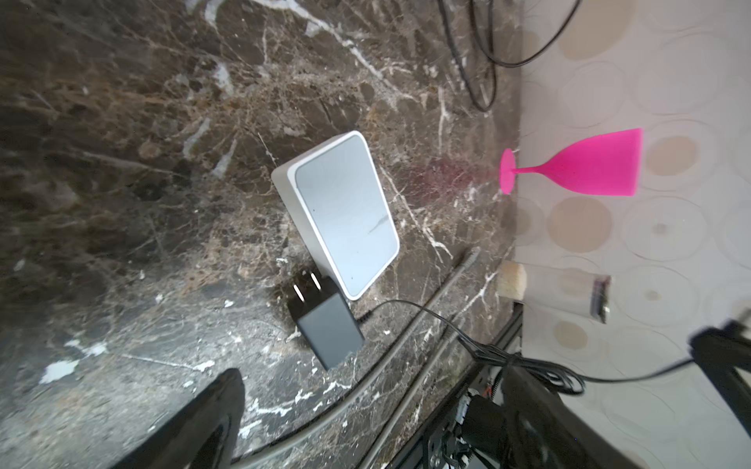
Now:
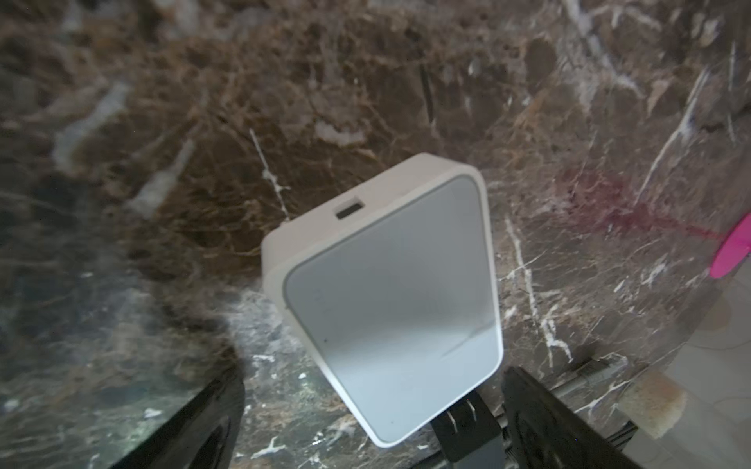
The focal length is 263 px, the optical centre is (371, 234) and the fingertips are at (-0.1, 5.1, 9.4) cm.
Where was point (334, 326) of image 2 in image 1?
[317, 201]
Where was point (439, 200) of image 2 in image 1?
[346, 146]
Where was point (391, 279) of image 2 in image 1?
[336, 183]
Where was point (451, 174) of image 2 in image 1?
[350, 134]
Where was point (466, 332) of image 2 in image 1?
[376, 220]
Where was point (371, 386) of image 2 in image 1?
[340, 247]
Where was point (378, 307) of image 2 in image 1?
[333, 198]
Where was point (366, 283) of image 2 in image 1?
[326, 184]
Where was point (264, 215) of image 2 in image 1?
[269, 173]
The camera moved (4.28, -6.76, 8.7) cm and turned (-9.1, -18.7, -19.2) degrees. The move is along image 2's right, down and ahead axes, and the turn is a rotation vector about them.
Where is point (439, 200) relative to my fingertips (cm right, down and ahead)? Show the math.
Match in image 1: (346, 146)
Lens distortion: small, but non-square pixels can throw off triangulation
Depth ~ 7.6 cm
Right of the camera = (x - centre x) * depth / focal length = (439 - 371) * 7.6 / 263 = 2.0 cm
Down from the camera = (y - centre y) * depth / focal length = (200 - 234) * 7.6 / 263 = -1.0 cm
From the fingertips = (right, down, depth) - fingertips = (2.0, -1.0, 7.6) - (-0.1, 5.1, 9.4) = (2.1, -6.1, -1.8) cm
Between the fingers? no
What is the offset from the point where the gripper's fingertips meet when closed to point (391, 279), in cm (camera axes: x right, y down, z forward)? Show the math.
Match in image 1: (336, 183)
Lens distortion: small
With the camera's turn undone = (336, 183) rotated by (9.1, 18.7, 19.2) degrees = (449, 142)
Disparity in y = 142 - 279 = -137 px
Pixels from centre = 142 - 234 = -92 px
Depth = (focal length * move down - pixels from centre * move ahead) / disparity = (263 * (-6.76) - (-92) * 8.7) / (-137) = (-1777.88 - (-800.4)) / (-137) = -977.48 / (-137) = 7.1 cm
Right of the camera = (x - centre x) * depth / focal length = (391 - 371) * 7.1 / 263 = 0.5 cm
Down from the camera = (y - centre y) * depth / focal length = (279 - 234) * 7.1 / 263 = 1.2 cm
From the fingertips = (right, down, depth) - fingertips = (0.5, 1.2, 7.1) - (-0.1, 5.1, 9.4) = (0.6, -3.9, -2.3) cm
Between the fingers? no
